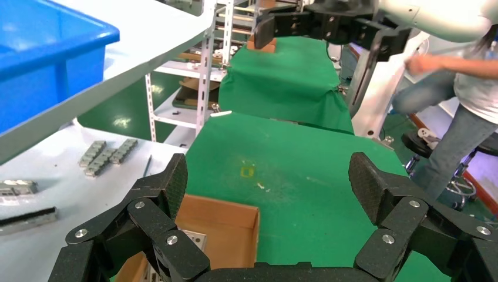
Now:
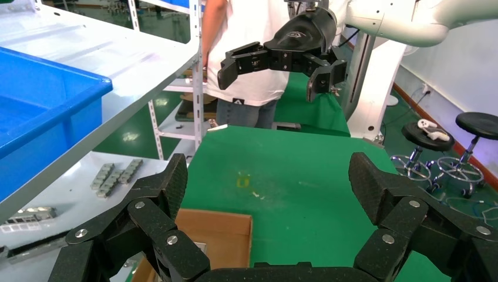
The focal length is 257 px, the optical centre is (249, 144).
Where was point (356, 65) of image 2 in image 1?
[361, 70]
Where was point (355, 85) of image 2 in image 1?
[359, 88]
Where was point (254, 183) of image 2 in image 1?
[259, 173]
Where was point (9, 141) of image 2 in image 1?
out of view
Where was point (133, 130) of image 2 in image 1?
[125, 113]
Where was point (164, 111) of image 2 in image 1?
[159, 98]
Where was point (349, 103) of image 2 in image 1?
[351, 105]
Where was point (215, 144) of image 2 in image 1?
[218, 130]
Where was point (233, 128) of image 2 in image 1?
[237, 115]
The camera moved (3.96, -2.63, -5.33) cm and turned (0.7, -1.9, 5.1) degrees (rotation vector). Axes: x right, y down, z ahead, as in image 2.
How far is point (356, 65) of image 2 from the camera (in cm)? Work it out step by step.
Same point in image 1: (361, 70)
Lens distortion: small
With the camera's turn undone = (361, 70) rotated by (-0.7, 1.9, -5.1) degrees = (364, 62)
Shift in x = 364 − 356 = 8 px, too small to triangulate
Estimated depth ≈ 177.5 cm
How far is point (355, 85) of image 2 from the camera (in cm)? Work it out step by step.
Same point in image 1: (359, 88)
Lens distortion: small
With the camera's turn undone = (359, 88) rotated by (-0.7, 1.9, -5.1) degrees = (364, 80)
Shift in x = 364 − 355 = 9 px, too small to triangulate
Estimated depth ≈ 180.7 cm
